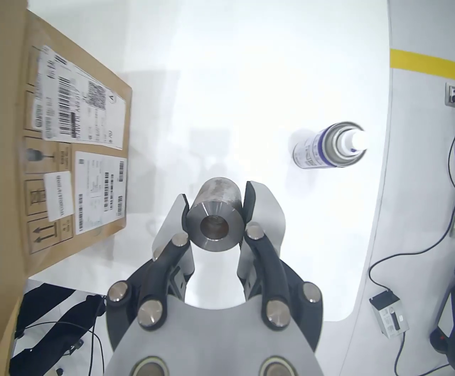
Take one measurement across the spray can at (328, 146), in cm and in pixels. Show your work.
Actual size ≈ 4.2 cm
Edges: (326, 128), (331, 167)
Size in the image = sqrt((331 - 326)^2 + (167 - 128)^2) = 39 px
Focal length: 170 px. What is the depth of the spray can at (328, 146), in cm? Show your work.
Distance from the camera = focal length * actual size / size in the image = 170 * 4.2 / 39 = 18.3 cm
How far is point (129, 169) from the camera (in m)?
0.290
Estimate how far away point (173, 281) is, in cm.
7.6
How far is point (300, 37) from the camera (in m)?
0.235
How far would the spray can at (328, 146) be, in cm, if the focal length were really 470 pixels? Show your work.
Distance from the camera = focal length * actual size / size in the image = 470 * 4.2 / 39 = 50.6 cm
